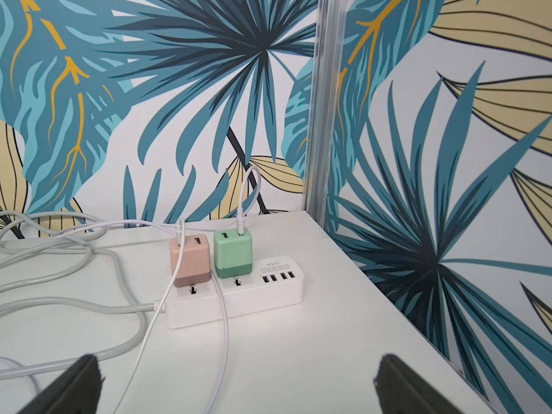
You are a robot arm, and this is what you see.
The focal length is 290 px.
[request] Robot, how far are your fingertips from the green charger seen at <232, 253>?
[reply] 8.6 inches
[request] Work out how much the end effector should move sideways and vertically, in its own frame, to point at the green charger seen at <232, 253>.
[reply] 0.3 inches left and 3.8 inches down
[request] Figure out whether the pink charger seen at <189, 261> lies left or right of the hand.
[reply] left
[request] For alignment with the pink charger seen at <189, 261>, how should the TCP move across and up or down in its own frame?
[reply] 2.1 inches left and 3.8 inches down
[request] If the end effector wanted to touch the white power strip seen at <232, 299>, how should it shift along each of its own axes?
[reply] 0.3 inches left, 5.3 inches down and 6.8 inches forward
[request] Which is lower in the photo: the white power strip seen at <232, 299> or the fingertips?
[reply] the fingertips
